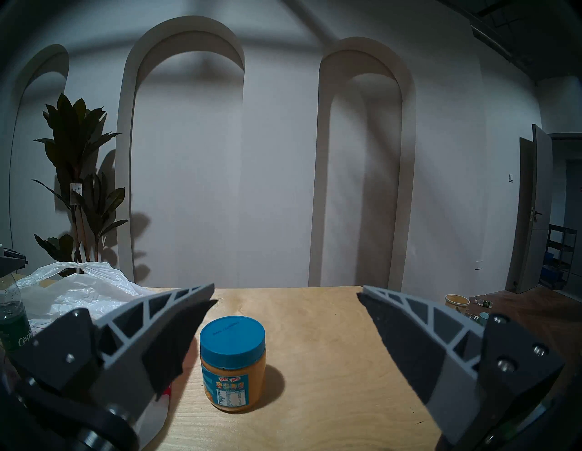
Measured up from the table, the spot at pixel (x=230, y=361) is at 3.2 inches.
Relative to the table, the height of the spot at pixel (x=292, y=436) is 0.0 inches.
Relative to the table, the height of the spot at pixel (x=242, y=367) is 2.8 inches.
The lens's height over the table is 10.0 inches.
